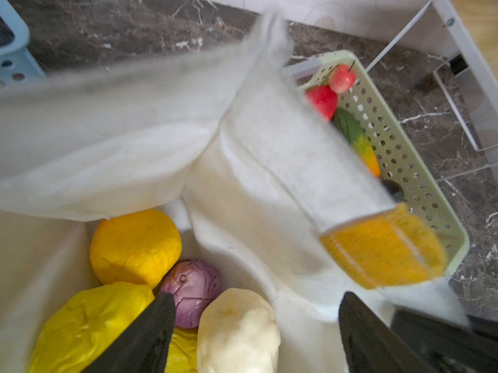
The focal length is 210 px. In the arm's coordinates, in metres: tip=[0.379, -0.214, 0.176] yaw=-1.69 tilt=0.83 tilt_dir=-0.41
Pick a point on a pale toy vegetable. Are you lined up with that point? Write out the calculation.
Pale toy vegetable: at (238, 330)
Going straight down, the gripper lands at: (218, 284)
Error right in the image ~ 0.008 m
Error up in the image ~ -0.024 m
Image right, in the arm's axes = (cos(yaw), sin(yaw)) = (cos(-1.69), sin(-1.69)) = (-0.119, -0.993)
Image up, in the arm's axes = (-sin(yaw), cos(yaw)) = (0.993, -0.119)
Move = error right * image right + error up * image up = 0.008 * (-0.119, -0.993) + (-0.024) * (0.993, -0.119) = (-0.025, -0.005) m
Target = tip + move = (0.379, -0.214) + (-0.025, -0.005) = (0.354, -0.219) m
Length of the move = sqrt((-0.025)**2 + (-0.005)**2) = 0.025 m
Lined up (within 0.02 m)? 0.025 >= 0.02, so no
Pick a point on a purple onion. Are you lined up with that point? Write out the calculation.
Purple onion: at (193, 280)
Going straight down, the gripper lands at: (218, 284)
Error right in the image ~ -0.023 m
Error up in the image ~ 0.004 m
Image right, in the arm's axes = (cos(yaw), sin(yaw)) = (cos(-1.69), sin(-1.69)) = (-0.119, -0.993)
Image up, in the arm's axes = (-sin(yaw), cos(yaw)) = (0.993, -0.119)
Move = error right * image right + error up * image up = -0.023 * (-0.119, -0.993) + 0.004 * (0.993, -0.119) = (0.007, 0.022) m
Target = tip + move = (0.379, -0.214) + (0.007, 0.022) = (0.386, -0.192) m
Length of the move = sqrt(0.007**2 + 0.022**2) = 0.023 m
Lined up (within 0.02 m)? 0.023 >= 0.02, so no
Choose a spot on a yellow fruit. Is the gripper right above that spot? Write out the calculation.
Yellow fruit: at (137, 241)
Going straight down, the gripper lands at: (218, 284)
Error right in the image ~ -0.068 m
Error up in the image ~ 0.033 m
Image right, in the arm's axes = (cos(yaw), sin(yaw)) = (cos(-1.69), sin(-1.69)) = (-0.119, -0.993)
Image up, in the arm's axes = (-sin(yaw), cos(yaw)) = (0.993, -0.119)
Move = error right * image right + error up * image up = -0.068 * (-0.119, -0.993) + 0.033 * (0.993, -0.119) = (0.041, 0.064) m
Target = tip + move = (0.379, -0.214) + (0.041, 0.064) = (0.420, -0.150) m
Length of the move = sqrt(0.041**2 + 0.064**2) = 0.076 m
Lined up (within 0.02 m)? 0.076 >= 0.02, so no
